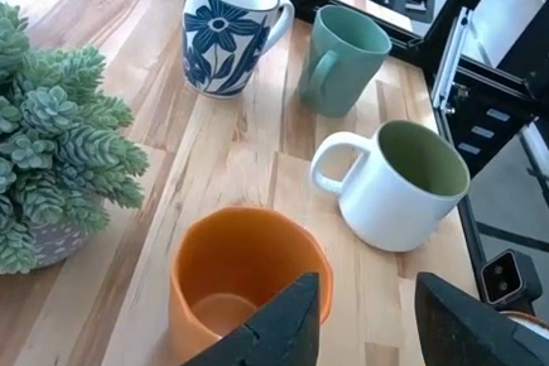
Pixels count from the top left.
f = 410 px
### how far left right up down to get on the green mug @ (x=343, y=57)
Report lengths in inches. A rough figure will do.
0 in left, then 3 in up

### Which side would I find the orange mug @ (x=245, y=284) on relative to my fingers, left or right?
left

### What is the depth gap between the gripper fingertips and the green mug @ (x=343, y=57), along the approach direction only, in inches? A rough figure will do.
about 14 in

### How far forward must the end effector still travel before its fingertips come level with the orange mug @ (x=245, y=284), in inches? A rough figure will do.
about 6 in

